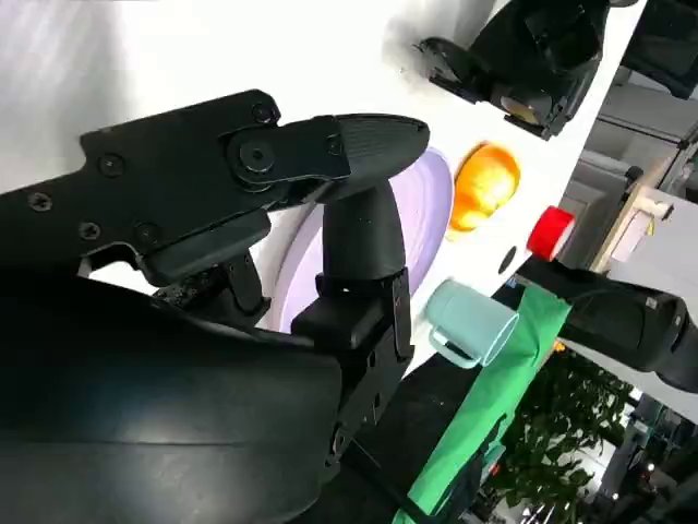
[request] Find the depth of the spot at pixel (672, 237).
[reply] Looks like 183.1 centimetres.
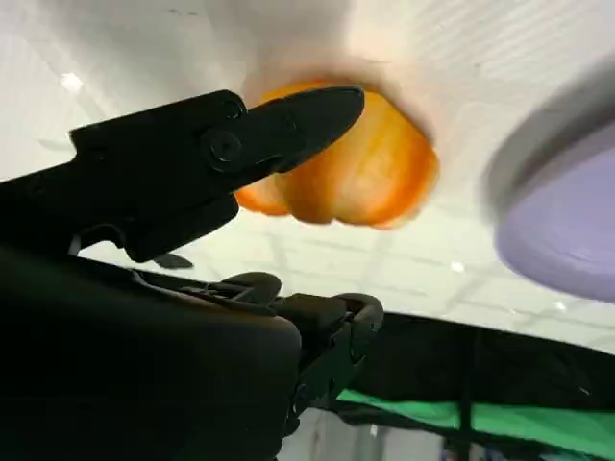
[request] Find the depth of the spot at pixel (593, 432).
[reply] Looks like 68.5 centimetres.
